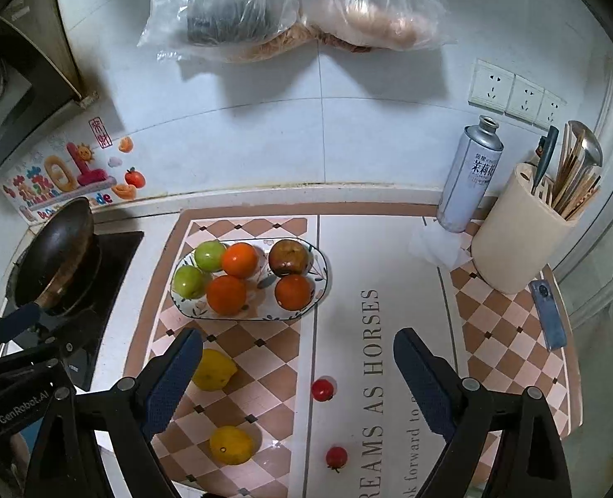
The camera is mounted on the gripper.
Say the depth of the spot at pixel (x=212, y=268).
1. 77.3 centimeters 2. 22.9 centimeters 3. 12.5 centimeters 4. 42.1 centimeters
4.

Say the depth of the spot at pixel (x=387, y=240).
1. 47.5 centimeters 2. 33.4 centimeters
1.

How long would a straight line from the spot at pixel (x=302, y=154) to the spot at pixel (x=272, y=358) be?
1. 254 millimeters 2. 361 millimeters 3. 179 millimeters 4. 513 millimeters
2.

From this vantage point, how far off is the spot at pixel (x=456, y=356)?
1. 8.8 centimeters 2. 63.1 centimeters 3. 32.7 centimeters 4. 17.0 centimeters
3.

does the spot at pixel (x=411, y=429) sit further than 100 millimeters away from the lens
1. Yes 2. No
1.

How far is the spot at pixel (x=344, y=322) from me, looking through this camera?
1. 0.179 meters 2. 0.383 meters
2.

